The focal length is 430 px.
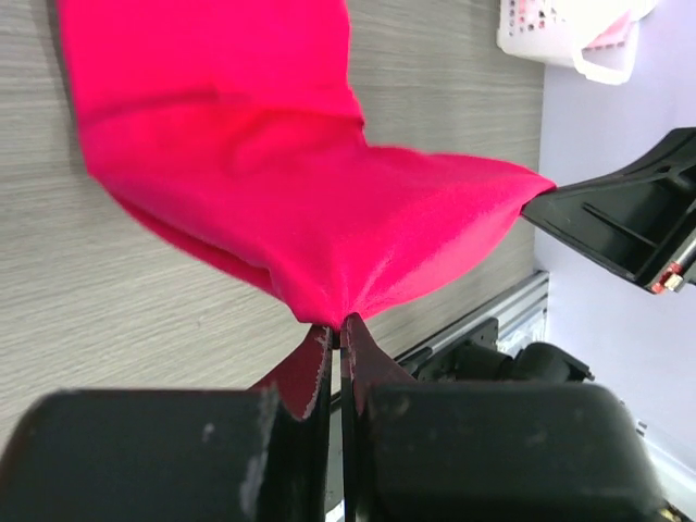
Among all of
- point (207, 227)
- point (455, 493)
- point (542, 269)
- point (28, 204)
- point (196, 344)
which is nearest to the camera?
point (455, 493)

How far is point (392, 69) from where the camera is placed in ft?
1.322

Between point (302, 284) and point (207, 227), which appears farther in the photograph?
point (207, 227)

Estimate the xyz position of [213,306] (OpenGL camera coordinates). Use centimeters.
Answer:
(-9.8, -3.1, -31.0)

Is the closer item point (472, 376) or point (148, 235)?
point (148, 235)

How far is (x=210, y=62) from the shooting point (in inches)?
10.54

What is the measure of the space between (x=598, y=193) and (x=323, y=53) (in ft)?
0.720

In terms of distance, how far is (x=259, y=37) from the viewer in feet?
0.942

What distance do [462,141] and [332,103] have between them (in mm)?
229

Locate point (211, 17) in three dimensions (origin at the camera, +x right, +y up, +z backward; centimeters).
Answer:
(-8.5, 15.2, -26.1)

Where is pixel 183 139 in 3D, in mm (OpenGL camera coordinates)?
(-101, 75, -258)

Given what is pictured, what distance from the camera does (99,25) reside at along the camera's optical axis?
0.730 ft

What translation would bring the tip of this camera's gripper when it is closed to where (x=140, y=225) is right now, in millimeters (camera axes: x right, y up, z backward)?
(-126, 42, -115)

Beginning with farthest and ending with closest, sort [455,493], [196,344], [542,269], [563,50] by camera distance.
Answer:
1. [542,269]
2. [563,50]
3. [196,344]
4. [455,493]

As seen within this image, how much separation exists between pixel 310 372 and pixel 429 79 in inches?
16.79

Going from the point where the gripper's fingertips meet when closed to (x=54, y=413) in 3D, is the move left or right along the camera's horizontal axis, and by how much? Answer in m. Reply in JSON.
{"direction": "left", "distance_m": 0.019}

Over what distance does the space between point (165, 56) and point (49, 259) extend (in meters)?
0.134

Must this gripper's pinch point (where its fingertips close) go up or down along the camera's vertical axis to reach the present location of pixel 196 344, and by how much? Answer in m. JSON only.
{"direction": "down", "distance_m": 0.040}

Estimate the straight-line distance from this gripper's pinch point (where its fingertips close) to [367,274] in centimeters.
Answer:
2.0

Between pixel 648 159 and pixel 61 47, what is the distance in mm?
346

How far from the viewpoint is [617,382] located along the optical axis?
2.385 feet

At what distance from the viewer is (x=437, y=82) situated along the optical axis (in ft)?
1.495

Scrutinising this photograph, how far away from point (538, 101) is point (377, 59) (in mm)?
369

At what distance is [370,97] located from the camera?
1.272 feet

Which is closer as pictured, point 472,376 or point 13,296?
point 13,296

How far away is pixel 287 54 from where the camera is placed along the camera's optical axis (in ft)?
1.001

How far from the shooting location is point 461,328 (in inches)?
22.14
